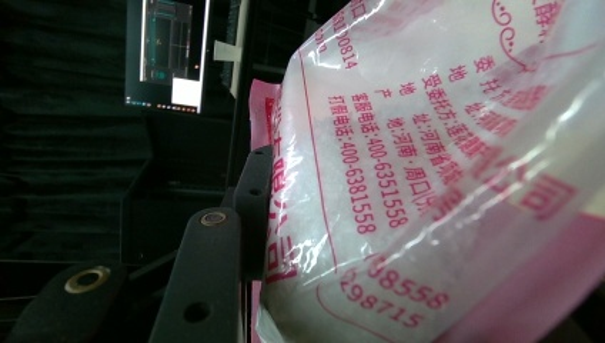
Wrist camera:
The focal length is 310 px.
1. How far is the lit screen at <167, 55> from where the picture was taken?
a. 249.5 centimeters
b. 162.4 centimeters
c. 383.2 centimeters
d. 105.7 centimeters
b
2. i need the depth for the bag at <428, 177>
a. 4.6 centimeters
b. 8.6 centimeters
b
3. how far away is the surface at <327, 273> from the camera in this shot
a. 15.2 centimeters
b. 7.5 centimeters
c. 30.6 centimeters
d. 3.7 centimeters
b
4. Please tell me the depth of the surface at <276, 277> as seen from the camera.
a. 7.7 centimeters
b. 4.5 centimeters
a
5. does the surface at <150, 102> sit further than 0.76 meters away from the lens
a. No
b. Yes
b
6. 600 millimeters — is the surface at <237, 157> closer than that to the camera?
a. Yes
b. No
b
